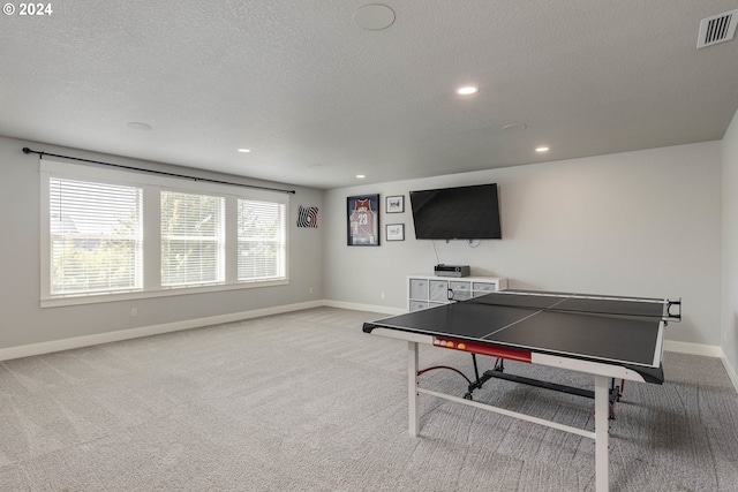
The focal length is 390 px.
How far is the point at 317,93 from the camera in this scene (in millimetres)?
3070

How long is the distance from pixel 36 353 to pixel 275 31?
474 cm

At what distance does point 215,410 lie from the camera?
9.73 ft

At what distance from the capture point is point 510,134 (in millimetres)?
4203

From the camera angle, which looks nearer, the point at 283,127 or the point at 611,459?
the point at 611,459

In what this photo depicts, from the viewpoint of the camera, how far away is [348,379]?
365 centimetres

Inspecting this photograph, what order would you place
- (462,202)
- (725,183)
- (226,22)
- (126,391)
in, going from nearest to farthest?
1. (226,22)
2. (126,391)
3. (725,183)
4. (462,202)

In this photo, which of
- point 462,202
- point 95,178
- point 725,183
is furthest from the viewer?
point 462,202

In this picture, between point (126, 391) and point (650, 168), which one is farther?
point (650, 168)

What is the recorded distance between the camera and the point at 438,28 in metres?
2.18

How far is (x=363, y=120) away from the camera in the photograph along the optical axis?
3717 millimetres

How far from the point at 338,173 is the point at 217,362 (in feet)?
11.3

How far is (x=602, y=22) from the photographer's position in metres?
2.11

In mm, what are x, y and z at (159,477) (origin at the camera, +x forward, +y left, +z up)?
(2092, 1136, -1258)

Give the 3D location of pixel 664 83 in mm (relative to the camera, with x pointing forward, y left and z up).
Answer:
(2873, -2205, 1212)

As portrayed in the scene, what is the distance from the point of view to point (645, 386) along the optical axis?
3.43 metres

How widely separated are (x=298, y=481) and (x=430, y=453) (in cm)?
80

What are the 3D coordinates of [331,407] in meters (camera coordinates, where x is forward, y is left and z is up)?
(3.02, 0.29, -1.26)

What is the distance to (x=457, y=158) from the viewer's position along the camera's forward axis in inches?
210

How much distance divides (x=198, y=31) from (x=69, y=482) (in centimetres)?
257

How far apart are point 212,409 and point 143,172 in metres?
3.86

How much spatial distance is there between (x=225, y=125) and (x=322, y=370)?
2653mm

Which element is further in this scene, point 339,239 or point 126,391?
point 339,239
